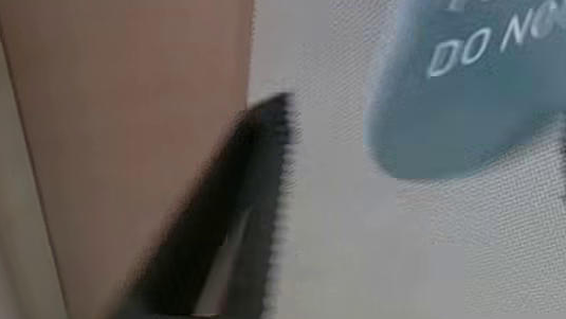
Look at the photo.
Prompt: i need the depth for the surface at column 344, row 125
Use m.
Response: 0.255

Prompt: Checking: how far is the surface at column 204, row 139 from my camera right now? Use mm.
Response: 446

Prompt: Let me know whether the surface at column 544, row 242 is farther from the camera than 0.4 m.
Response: no

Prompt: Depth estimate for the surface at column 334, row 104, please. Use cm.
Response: 25.2

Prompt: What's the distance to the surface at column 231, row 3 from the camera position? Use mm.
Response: 355

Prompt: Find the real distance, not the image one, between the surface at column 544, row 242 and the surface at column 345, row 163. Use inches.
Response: 3.3

